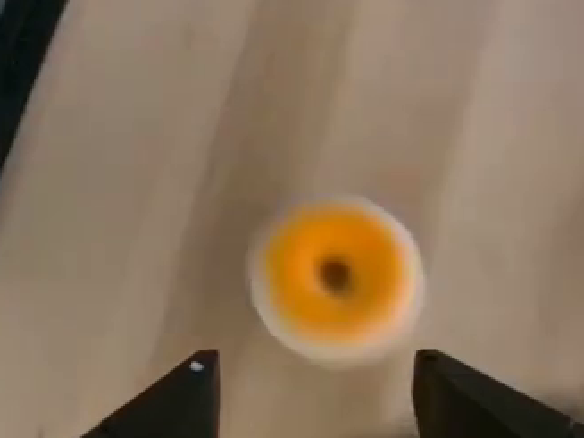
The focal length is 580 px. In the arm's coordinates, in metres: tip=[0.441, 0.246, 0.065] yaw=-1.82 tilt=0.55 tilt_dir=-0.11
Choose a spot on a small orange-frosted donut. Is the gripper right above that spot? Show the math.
Small orange-frosted donut: at (334, 279)
Spot straight below the gripper: (327, 385)
Error right in the image ≈ 0.002 m
Error up in the image ≈ 0.028 m
Image right, in the arm's axes = (cos(yaw), sin(yaw)) = (cos(-1.82), sin(-1.82)) = (-0.247, -0.969)
Image up, in the arm's axes = (-sin(yaw), cos(yaw)) = (0.969, -0.247)
Move = error right × image right + error up × image up = 0.002 × (-0.247, -0.969) + 0.028 × (0.969, -0.247) = (0.027, -0.009) m
Goal = tip + move = (0.441, 0.246) + (0.027, -0.009) = (0.468, 0.237) m
Length of the move = √(0.027² + (-0.009)²) = 0.028 m
Lined up (within 0.02 m)? 0.028 ≥ 0.02, so no
